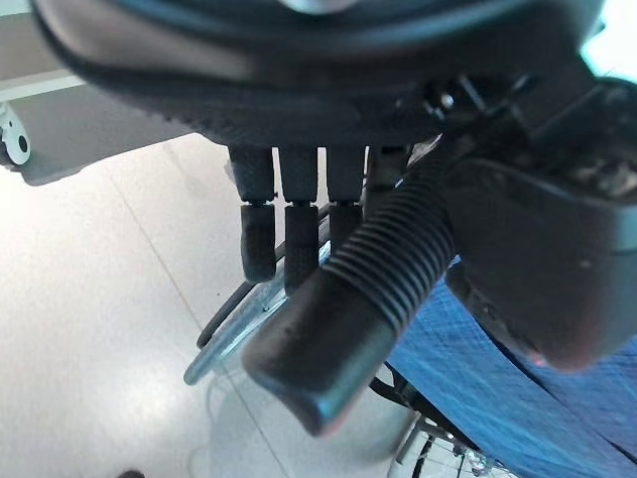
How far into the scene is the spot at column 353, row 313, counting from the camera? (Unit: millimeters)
The depth is 67mm.
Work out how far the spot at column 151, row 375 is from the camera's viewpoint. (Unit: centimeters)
I'd say 66.5cm.
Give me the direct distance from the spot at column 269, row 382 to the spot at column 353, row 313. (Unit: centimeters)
Around 2.3cm, point to point.
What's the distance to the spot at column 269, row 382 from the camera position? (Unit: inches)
The camera is 2.5in from the spot at column 269, row 382.
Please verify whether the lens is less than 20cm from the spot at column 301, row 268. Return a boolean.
True
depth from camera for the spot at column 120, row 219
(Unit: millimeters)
About 780mm from the camera.
